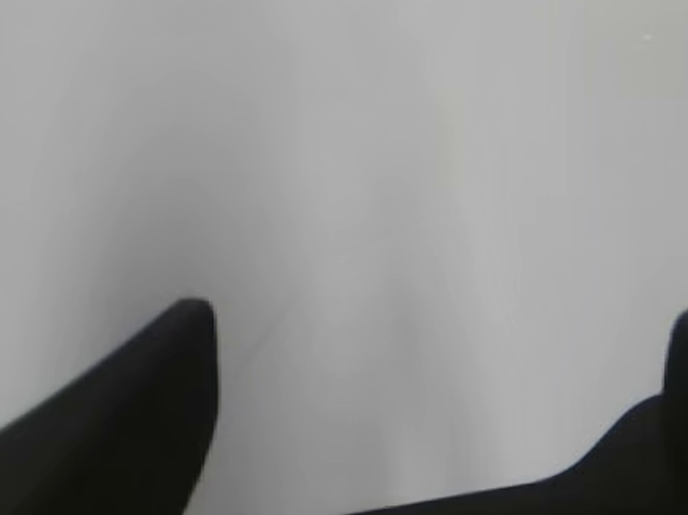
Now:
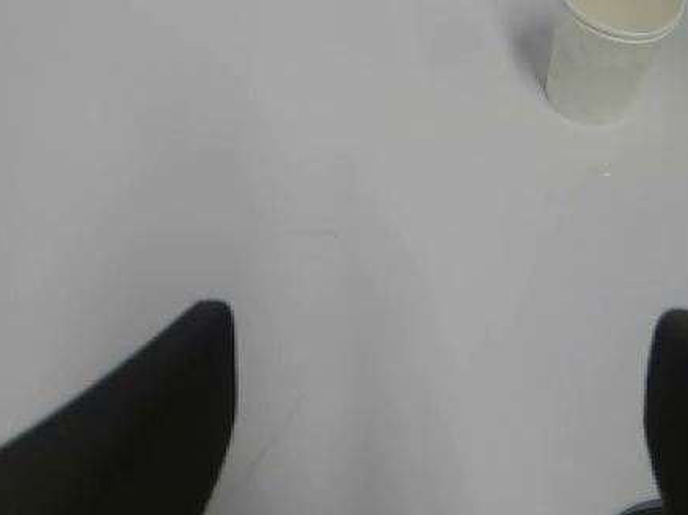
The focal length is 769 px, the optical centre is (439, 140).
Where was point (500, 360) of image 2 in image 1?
[520, 240]
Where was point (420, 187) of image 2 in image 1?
[438, 47]
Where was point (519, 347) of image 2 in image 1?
[541, 227]
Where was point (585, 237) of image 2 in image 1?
[618, 108]
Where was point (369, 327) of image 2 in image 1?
[382, 202]
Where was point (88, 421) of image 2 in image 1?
on the gripper
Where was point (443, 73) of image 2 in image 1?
out of view
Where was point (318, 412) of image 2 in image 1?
[328, 291]
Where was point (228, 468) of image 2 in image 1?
[236, 346]
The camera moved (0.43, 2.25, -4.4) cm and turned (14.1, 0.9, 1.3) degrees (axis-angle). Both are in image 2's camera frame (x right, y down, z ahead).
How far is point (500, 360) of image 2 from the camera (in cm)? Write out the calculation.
In image 1: (520, 240)
Lens distortion: small
Corrected for the turn = (520, 240) rotated by (-14.1, -0.9, -1.3) degrees = (517, 441)
Disparity in y = 441 − 360 = 81 px
Pixels from centre = 441 − 140 = 301 px
Depth = (focal length × move down − pixels from centre × move ahead) ÷ disparity = (769 × 2.25 − 301 × (-4.4)) ÷ 81 = (1730.25 − (-1324.4)) ÷ 81 = 3054.65 ÷ 81 = 37.7 cm
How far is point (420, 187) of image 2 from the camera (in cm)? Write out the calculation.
In image 1: (438, 47)
Lens distortion: small
Corrected for the turn = (438, 47) rotated by (-14.1, -0.9, -1.3) degrees = (426, 237)
Disparity in y = 237 − 187 = 50 px
Pixels from centre = 237 − 140 = 97 px
Depth = (focal length × move down − pixels from centre × move ahead) ÷ disparity = (769 × 2.25 − 97 × (-4.4)) ÷ 50 = (1730.25 − (-426.8)) ÷ 50 = 2157.05 ÷ 50 = 43.1 cm
